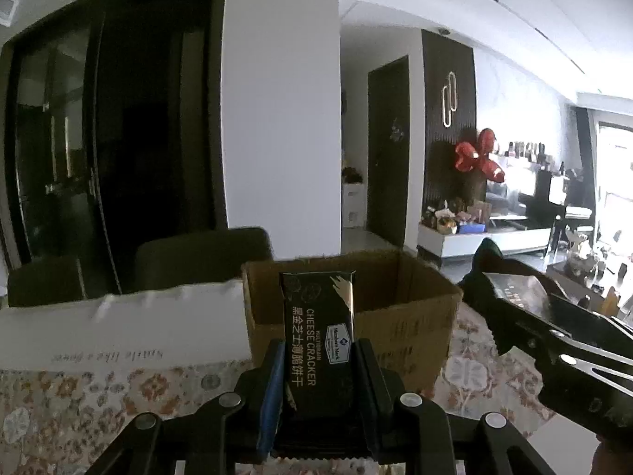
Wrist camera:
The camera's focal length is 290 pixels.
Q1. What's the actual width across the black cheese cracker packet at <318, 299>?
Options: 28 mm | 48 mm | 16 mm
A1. 28 mm

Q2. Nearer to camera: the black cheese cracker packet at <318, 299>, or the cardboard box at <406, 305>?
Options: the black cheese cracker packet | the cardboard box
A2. the black cheese cracker packet

